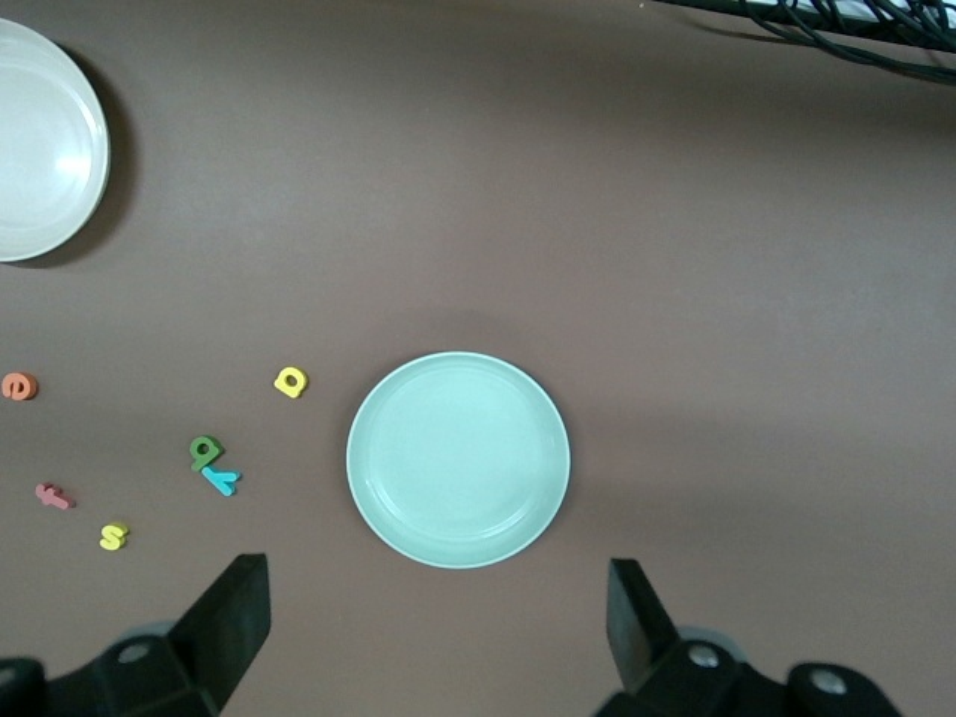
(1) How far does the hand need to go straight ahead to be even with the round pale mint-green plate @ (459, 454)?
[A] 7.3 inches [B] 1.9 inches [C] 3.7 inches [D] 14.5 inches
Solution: D
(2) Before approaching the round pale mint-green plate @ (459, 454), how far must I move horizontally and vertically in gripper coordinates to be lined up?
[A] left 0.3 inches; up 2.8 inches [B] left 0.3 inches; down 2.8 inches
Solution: B
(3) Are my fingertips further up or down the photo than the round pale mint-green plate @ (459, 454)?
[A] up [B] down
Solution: B
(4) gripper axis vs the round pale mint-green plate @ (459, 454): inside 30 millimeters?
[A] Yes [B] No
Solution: B
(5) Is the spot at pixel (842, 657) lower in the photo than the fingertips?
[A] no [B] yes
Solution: B
